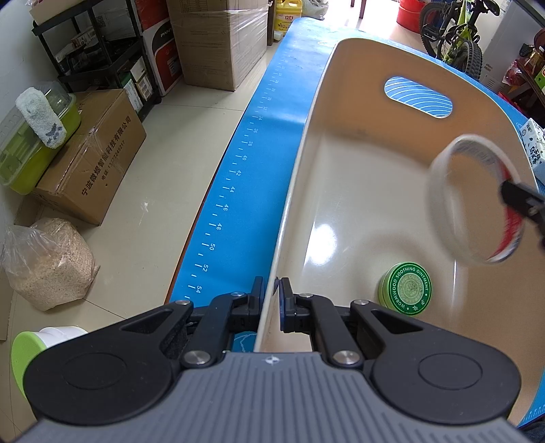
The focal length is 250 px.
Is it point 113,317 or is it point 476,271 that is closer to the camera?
point 476,271

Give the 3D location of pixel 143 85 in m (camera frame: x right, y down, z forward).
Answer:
(-0.496, -0.528, 0.774)

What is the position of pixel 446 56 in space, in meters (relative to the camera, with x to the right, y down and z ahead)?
(0.628, -0.610, 0.613)

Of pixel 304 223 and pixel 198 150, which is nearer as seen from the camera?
pixel 304 223

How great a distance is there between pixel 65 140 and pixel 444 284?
34.51 inches

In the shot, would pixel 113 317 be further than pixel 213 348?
Yes

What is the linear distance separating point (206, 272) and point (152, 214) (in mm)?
604

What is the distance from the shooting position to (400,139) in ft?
0.853

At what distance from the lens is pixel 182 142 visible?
2.737 ft

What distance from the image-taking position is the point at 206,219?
0.231 m

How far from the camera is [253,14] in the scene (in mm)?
743

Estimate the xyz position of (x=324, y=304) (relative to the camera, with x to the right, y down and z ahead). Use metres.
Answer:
(0.019, 0.030, 0.091)

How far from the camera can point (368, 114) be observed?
24.8 centimetres

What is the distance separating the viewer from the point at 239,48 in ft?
2.644

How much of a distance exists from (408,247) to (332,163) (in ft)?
0.383

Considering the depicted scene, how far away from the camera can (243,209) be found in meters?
0.237

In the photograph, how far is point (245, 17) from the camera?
70.9 cm

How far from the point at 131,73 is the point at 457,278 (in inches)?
40.48

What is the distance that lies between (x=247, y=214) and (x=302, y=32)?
15.29 inches

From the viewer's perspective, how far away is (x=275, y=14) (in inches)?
38.60

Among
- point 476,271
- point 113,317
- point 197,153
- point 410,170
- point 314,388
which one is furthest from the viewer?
point 197,153

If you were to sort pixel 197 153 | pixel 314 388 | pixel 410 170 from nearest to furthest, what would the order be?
pixel 314 388, pixel 410 170, pixel 197 153

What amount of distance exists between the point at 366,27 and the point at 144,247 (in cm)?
190.6
